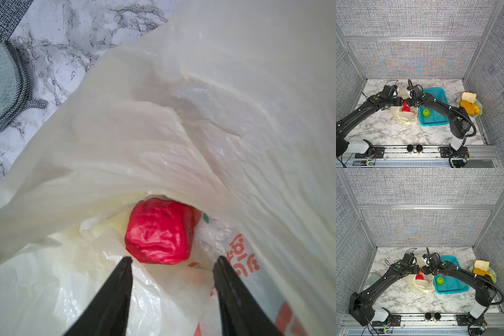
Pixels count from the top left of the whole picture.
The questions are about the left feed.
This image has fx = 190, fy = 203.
spatial distance the red apple @ (158,231) to the surface at (17,134):
0.337 m
sensor-to-red apple @ (158,231) distance:
0.181 m
distance from camera to the surface at (268,309):
0.129 m
more distant: the surface at (222,258) or the surface at (133,14):
the surface at (133,14)
